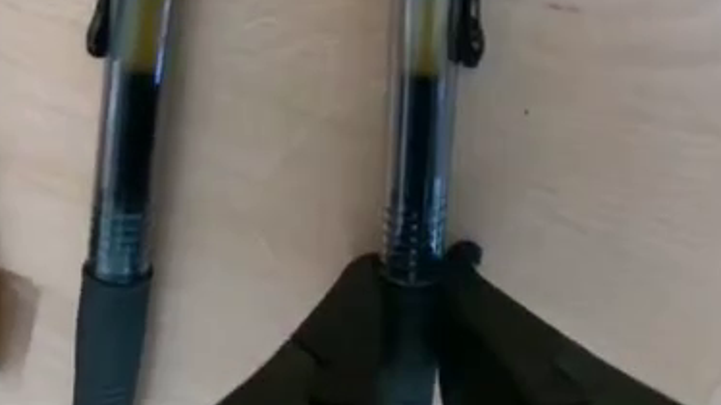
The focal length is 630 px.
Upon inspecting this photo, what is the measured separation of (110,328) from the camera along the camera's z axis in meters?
0.087

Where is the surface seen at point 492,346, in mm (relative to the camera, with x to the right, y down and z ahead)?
(16, 17, 75)

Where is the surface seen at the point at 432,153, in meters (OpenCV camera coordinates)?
(0.009, -0.006, 0.078)

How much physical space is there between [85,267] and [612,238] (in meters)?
0.070

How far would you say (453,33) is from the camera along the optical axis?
2.87 inches

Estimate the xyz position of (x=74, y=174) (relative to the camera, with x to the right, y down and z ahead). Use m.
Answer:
(-0.039, -0.004, 0.083)

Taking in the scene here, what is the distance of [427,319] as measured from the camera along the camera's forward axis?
0.088 metres

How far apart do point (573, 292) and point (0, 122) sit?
79mm

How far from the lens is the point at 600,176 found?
77 millimetres

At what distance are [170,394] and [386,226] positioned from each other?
0.144ft

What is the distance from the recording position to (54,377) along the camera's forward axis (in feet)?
0.313

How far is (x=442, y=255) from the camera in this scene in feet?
0.278

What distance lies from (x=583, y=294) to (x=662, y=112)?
2.6 centimetres

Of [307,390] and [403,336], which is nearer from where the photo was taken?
[307,390]

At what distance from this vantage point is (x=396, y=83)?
76 millimetres

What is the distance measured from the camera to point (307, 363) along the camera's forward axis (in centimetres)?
6.9

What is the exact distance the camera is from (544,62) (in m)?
0.073

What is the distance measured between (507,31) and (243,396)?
4.9cm

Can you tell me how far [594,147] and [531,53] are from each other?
0.046ft
